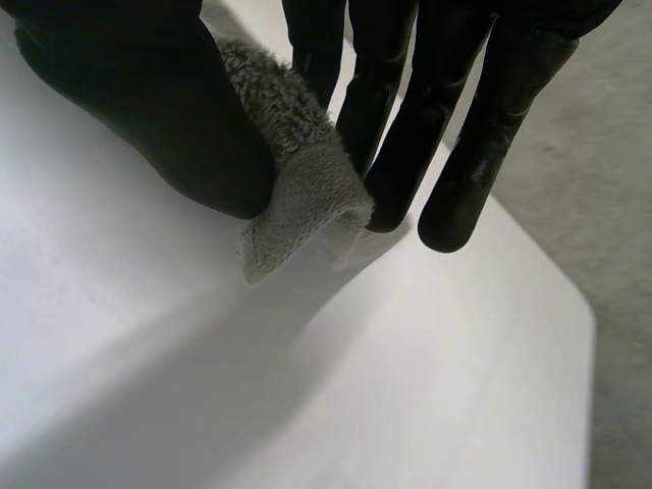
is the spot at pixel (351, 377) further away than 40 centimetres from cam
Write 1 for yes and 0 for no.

0

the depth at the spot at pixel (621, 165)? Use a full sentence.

From where the picture was taken, the spot at pixel (621, 165) is about 55.2 centimetres away.

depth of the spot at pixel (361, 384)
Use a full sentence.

Judging by eye, the spot at pixel (361, 384) is 28.2 centimetres from the camera.

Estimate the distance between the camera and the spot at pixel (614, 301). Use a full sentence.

From the lens, the spot at pixel (614, 301) is about 61.3 centimetres away.

